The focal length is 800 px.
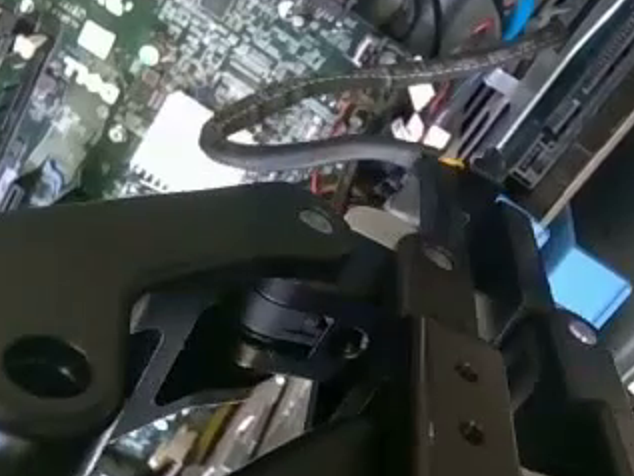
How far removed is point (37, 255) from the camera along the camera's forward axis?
8.7 centimetres

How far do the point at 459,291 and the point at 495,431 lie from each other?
0.113 feet

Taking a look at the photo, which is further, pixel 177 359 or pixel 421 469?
pixel 177 359

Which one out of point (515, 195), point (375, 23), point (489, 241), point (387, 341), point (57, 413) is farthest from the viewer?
point (375, 23)

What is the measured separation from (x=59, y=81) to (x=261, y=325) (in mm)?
290

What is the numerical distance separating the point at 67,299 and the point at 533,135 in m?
0.15

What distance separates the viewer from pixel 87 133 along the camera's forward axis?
37.5 cm

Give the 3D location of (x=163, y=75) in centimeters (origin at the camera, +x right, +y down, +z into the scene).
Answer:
(-6.5, -7.0, 35.6)

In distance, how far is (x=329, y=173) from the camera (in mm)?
306

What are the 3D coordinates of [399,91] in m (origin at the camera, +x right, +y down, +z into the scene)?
(0.032, -0.057, 0.308)

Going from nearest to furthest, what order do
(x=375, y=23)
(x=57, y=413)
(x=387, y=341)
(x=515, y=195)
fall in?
(x=57, y=413), (x=387, y=341), (x=515, y=195), (x=375, y=23)

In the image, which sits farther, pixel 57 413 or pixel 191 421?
pixel 191 421

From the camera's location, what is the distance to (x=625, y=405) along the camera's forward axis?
0.10 m

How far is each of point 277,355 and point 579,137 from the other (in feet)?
0.40

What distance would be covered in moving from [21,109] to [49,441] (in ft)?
1.08

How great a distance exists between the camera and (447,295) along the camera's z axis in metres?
0.11

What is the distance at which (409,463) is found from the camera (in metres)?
0.08

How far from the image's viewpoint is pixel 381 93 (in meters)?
0.32

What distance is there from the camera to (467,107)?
0.863 ft

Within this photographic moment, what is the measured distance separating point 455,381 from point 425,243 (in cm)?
3.9

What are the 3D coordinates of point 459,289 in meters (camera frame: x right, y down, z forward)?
(0.021, 0.008, 0.117)

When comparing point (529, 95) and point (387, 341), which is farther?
point (529, 95)

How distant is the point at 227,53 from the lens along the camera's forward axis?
34.6 cm
